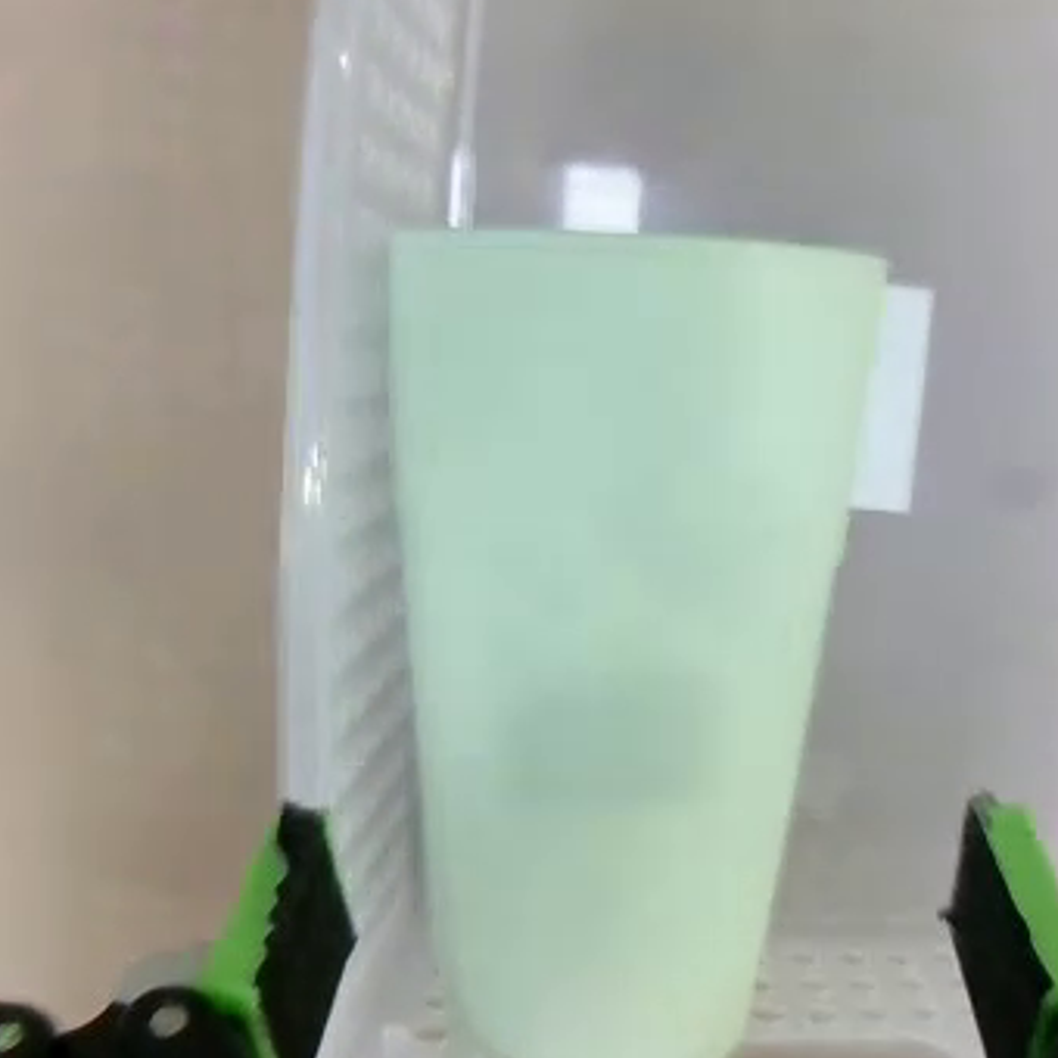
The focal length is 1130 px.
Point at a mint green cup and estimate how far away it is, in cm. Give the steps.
Position in the image: (623, 689)
Edge pixels: (409, 662), (819, 662)
Size in pixels = 819 - 409 = 410 px
Real size ~ 6.7 cm
Depth = focal length * real size / size in pixels = 1130 * 6.7 / 410 = 18.5 cm
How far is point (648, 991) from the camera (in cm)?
18.7
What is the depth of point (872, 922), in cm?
26.5
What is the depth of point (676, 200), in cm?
26.1
